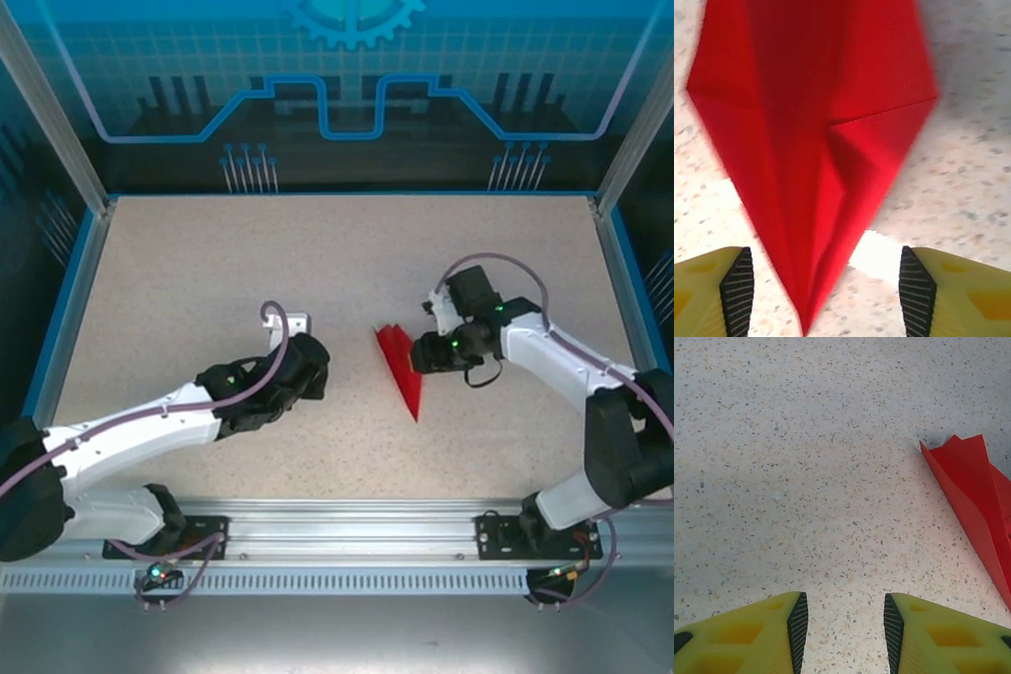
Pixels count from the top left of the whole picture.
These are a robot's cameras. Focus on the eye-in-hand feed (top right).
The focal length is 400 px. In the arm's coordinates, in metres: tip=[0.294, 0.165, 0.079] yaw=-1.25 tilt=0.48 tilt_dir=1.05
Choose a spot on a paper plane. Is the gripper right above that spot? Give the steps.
Paper plane: pixel (814, 107)
Going straight down, the gripper lands at: (879, 194)
Error right in the picture ≈ -0.025 m
Error up in the picture ≈ 0.033 m
Picture right, in the arm's axes = (cos(yaw), sin(yaw)) = (cos(-1.25), sin(-1.25)) = (0.315, -0.949)
Picture up, in the arm's axes = (-sin(yaw), cos(yaw)) = (0.949, 0.315)
Move = error right × picture right + error up × picture up = -0.025 × (0.315, -0.949) + 0.033 × (0.949, 0.315) = (0.023, 0.034) m
Target = tip + move = (0.294, 0.165) + (0.023, 0.034) = (0.317, 0.199) m
Length of the move = √(0.023² + 0.034²) = 0.041 m
Lined up (within 0.02 m)? 0.041 ≥ 0.02, so no
